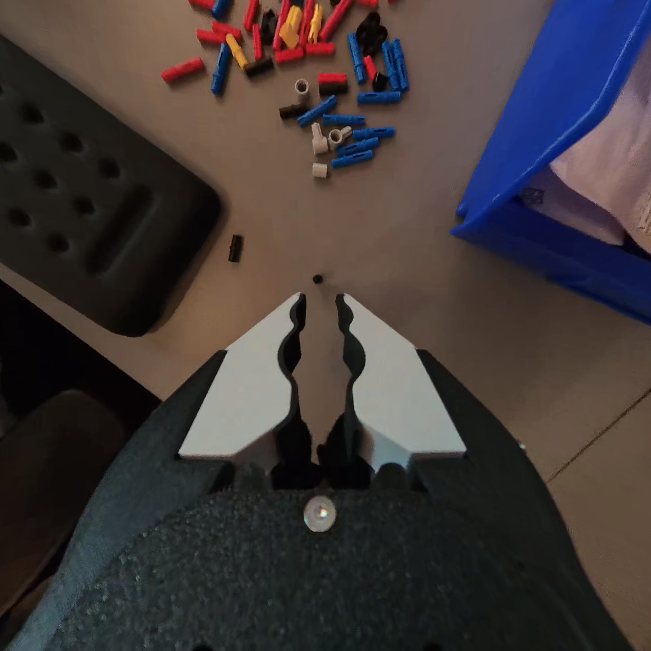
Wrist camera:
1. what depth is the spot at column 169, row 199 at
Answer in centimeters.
about 14.6 cm
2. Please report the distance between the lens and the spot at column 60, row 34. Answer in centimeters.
about 15.0 cm
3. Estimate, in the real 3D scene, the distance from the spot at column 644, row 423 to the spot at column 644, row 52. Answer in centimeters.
about 22.1 cm
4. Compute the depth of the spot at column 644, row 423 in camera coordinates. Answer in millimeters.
about 190 mm
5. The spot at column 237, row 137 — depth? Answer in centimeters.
about 15.9 cm
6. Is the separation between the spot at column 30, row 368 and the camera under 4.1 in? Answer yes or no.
no
